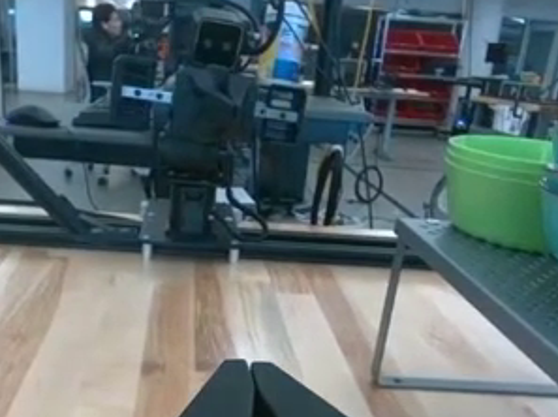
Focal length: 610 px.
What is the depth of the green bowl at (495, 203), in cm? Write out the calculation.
Real size ≈ 4.2 cm
Edge pixels: (489, 242), (503, 177)
Size in the image = sqrt((503 - 489)^2 + (242 - 177)^2) = 66 px
Distance from the camera = focal length * real size / size in the image = 610 * 4.2 / 66 = 38.8 cm
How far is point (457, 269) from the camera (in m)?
0.351
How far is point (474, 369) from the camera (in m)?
0.528
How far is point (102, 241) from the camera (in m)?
0.758
